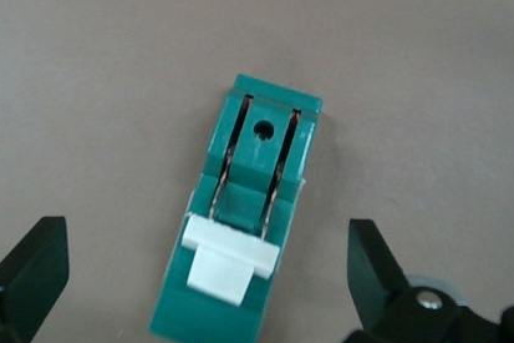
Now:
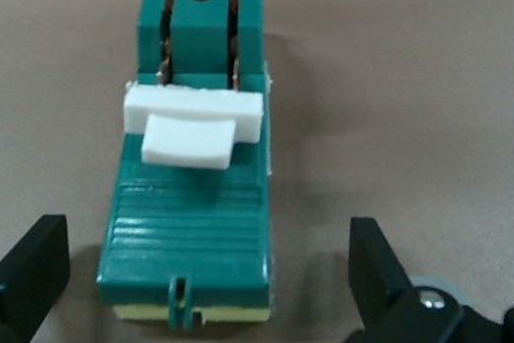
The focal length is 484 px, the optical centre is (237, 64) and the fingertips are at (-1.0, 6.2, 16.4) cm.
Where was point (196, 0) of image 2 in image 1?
[257, 135]
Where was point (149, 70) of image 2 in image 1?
[211, 174]
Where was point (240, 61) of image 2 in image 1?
[279, 189]
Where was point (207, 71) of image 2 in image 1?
[252, 188]
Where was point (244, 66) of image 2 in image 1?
[281, 192]
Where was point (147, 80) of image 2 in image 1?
[207, 182]
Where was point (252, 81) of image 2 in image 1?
[283, 207]
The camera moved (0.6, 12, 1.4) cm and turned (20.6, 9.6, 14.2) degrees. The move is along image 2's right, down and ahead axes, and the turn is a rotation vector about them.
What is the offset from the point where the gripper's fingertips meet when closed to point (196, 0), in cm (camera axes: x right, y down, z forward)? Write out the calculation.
Same point in image 1: (257, 135)
Lens distortion: small
Corrected for the turn = (257, 135) rotated by (-20.6, -9.6, -14.2) degrees = (216, 333)
Shift in y = 333 − 0 = 333 px
Pixels from centre = 333 − 64 = 269 px
Depth = (focal length × move down − pixels from centre × move ahead) / shift = (484 × 12 − 269 × 1.4) / 333 = (5808 − 376.6) / 333 = 5431.4 / 333 = 16.3 cm
Right of the camera = (x − centre x) × depth / focal length = (196 − 237) × 16.3 / 484 = -1.4 cm
Down from the camera = (y − centre y) × depth / focal length = (0 − 64) × 16.3 / 484 = -2.2 cm
From the fingertips = (right, down, depth) − fingertips = (-1.4, -2.2, 16.3) − (-1.0, 6.2, 16.4) = (-0.4, -8.4, -0.1) cm
Is that point where the fingertips would close? no
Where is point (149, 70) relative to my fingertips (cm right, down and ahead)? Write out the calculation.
Same point in image 1: (211, 174)
Lens distortion: small
Corrected for the turn = (211, 174) rotated by (-20.6, -9.6, -14.2) degrees = (175, 402)
Shift in y = 402 − 70 = 332 px
Pixels from centre = 402 − 64 = 338 px
Depth = (focal length × move down − pixels from centre × move ahead) / shift = (484 × 12 − 338 × 1.4) / 332 = (5808 − 473.2) / 332 = 5334.8 / 332 = 16.1 cm
Right of the camera = (x − centre x) × depth / focal length = (149 − 237) × 16.1 / 484 = -2.9 cm
Down from the camera = (y − centre y) × depth / focal length = (70 − 64) × 16.1 / 484 = 0.2 cm
From the fingertips = (right, down, depth) − fingertips = (-2.9, 0.2, 16.1) − (-1.0, 6.2, 16.4) = (-1.9, -6.0, -0.3) cm
Is that point where the fingertips would close? no
